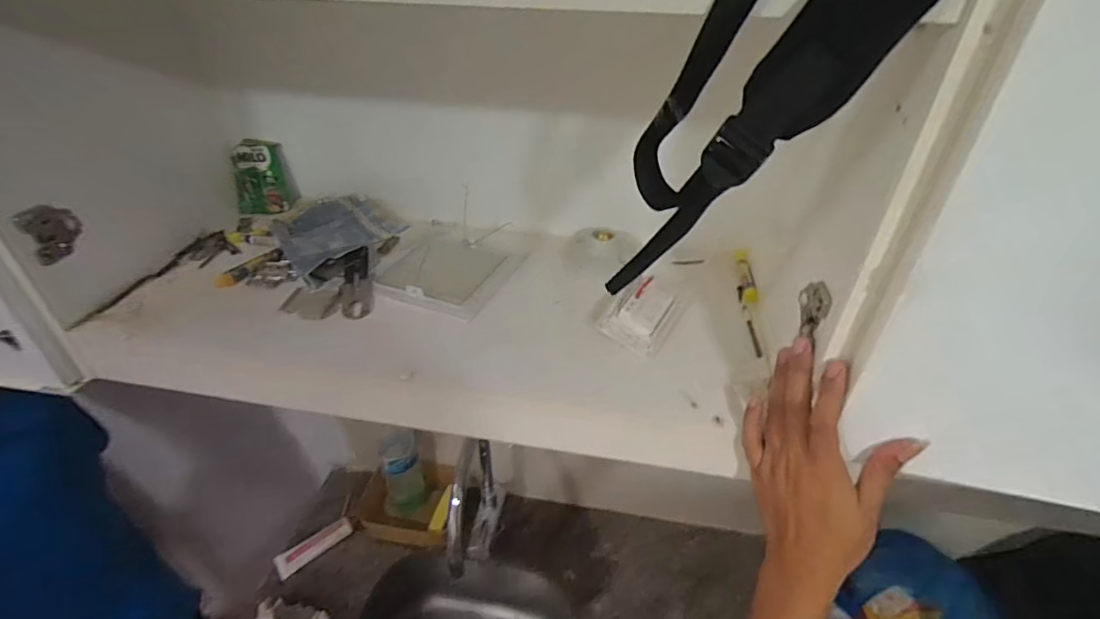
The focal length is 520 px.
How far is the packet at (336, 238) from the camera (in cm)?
68.0
